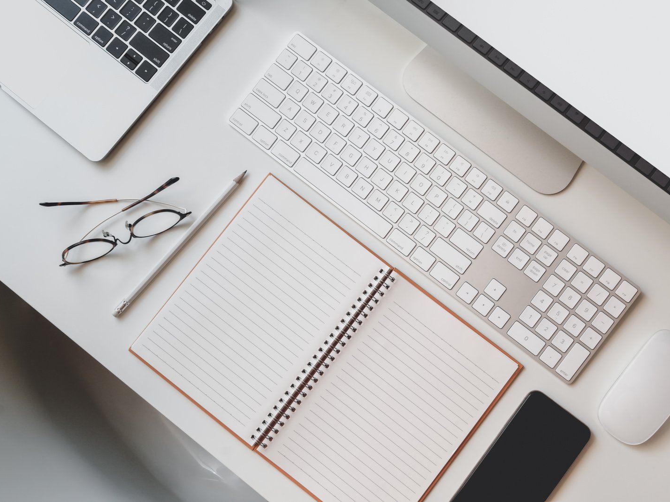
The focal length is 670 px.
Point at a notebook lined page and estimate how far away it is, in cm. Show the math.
Pixel: (256, 307)
Edge pixels: (188, 394), (325, 219)
Span in the image = sqrt((325 - 188)^2 + (394 - 219)^2) = 222 px
True span: about 21.5 cm
Distance from the camera = focal length * true span / span in the image = 670 * 21.5 / 222 = 64.9 cm
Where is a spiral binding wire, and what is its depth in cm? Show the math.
Pixel: (323, 357)
Edge pixels: (255, 446), (390, 268)
Span in the image = sqrt((390 - 255)^2 + (446 - 268)^2) = 223 px
True span: about 21.2 cm
Distance from the camera = focal length * true span / span in the image = 670 * 21.2 / 223 = 63.7 cm
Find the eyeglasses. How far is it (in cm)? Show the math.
Pixel: (134, 229)
Edge pixels: (61, 251), (183, 208)
Span in the image = sqrt((183 - 61)^2 + (251 - 208)^2) = 129 px
True span: about 12.5 cm
Distance from the camera = focal length * true span / span in the image = 670 * 12.5 / 129 = 64.9 cm
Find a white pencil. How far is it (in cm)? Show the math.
Pixel: (178, 245)
Edge pixels: (114, 315), (246, 172)
Span in the image = sqrt((246 - 114)^2 + (315 - 172)^2) = 195 px
True span: about 18.9 cm
Distance from the camera = focal length * true span / span in the image = 670 * 18.9 / 195 = 64.9 cm
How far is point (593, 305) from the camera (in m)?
0.639
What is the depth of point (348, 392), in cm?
64.2
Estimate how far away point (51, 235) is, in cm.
65.2
